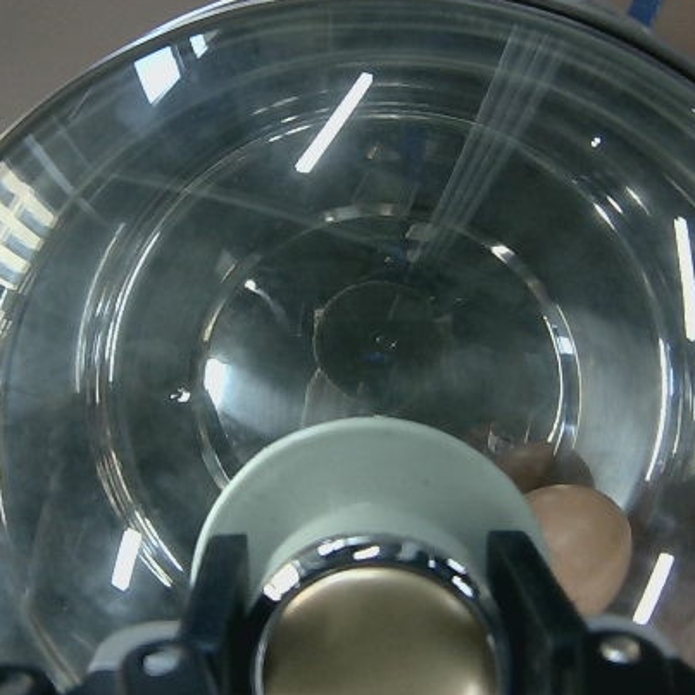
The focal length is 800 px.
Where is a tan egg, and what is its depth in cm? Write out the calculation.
Position in the image: (587, 532)
Opposite edges: (568, 485), (610, 600)
Span in pixels = √((610 - 568)² + (600 - 485)²) = 122 px
Actual span ≈ 3.6 cm
Distance from the camera = focal length · actual span / span in pixels = 800 · 3.6 / 122 = 23.6 cm
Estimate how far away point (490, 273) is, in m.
0.27
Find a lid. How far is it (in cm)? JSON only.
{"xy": [437, 200], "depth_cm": 25.8}
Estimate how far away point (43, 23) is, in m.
0.31
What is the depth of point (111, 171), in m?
0.21
